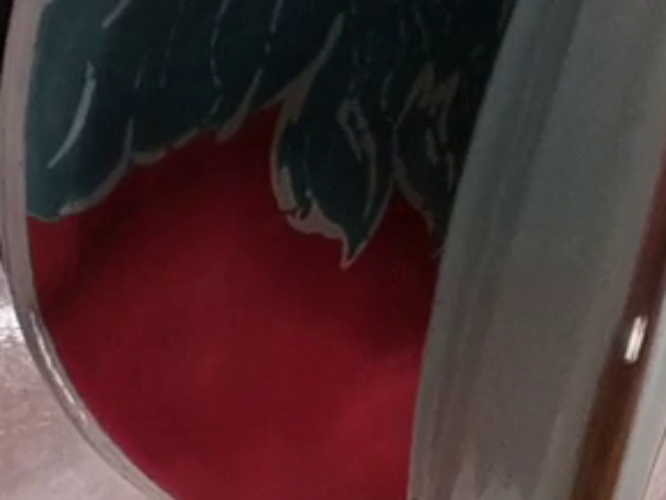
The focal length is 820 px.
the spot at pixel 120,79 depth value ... 8.8 cm
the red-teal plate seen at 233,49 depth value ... 10.1 cm
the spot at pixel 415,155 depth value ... 13.7 cm
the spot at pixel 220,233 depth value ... 11.5 cm
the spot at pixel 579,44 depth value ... 6.0 cm
